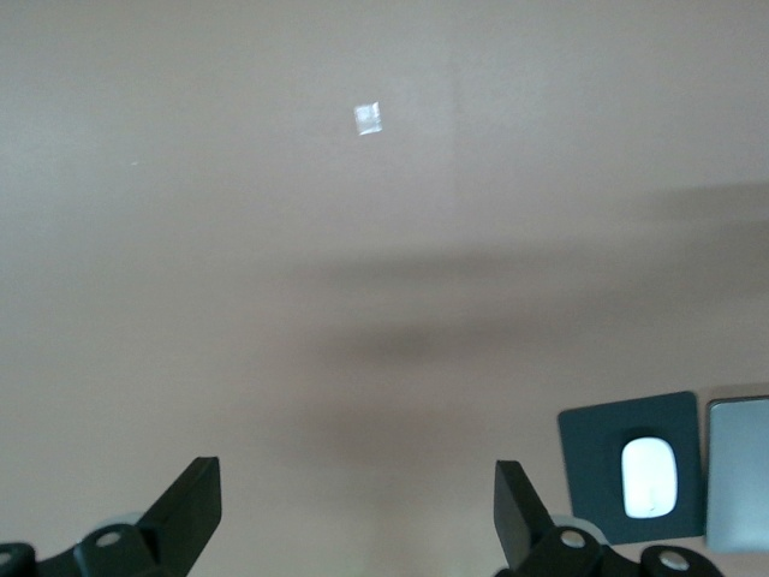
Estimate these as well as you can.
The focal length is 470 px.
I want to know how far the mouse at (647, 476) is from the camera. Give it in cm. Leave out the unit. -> 56.5
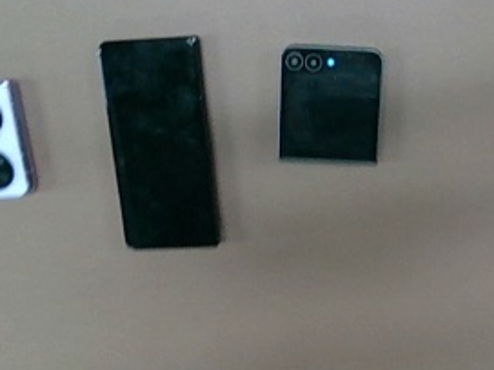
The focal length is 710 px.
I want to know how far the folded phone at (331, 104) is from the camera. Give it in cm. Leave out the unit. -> 50.5
